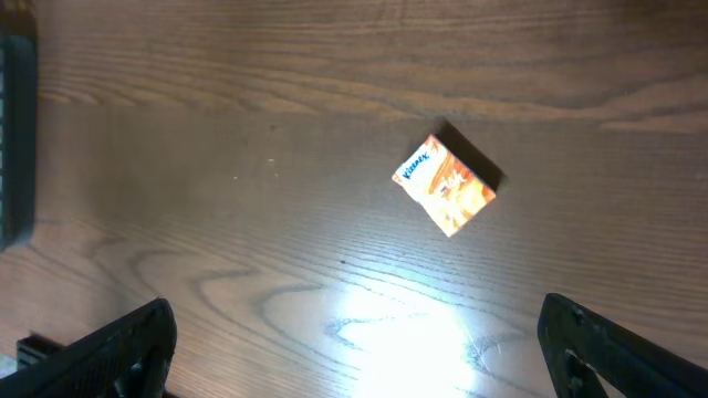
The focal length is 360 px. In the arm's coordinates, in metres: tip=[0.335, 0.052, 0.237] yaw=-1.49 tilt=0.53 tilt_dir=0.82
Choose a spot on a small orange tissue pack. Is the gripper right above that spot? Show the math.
Small orange tissue pack: pixel (436, 178)
Going straight down, the gripper lands at: (448, 229)
Gap right in the picture ≈ -0.011 m
Gap up in the picture ≈ 0.042 m
Picture right, in the arm's axes = (cos(yaw), sin(yaw)) = (cos(-1.49), sin(-1.49)) = (0.081, -0.997)
Picture up, in the arm's axes = (-sin(yaw), cos(yaw)) = (0.997, 0.081)
Move = gap right * picture right + gap up * picture up = -0.011 * (0.081, -0.997) + 0.042 * (0.997, 0.081) = (0.041, 0.014) m
Goal = tip + move = (0.335, 0.052) + (0.041, 0.014) = (0.376, 0.066) m
Length of the move = sqrt(0.041^2 + 0.014^2) = 0.043 m
Lined up (within 0.02 m)? 0.043 >= 0.02, so no
